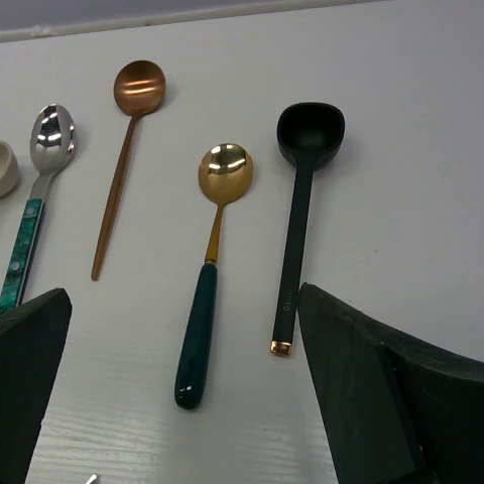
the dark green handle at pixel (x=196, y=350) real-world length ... 9 centimeters
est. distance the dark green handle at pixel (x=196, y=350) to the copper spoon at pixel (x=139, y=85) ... 25 centimeters
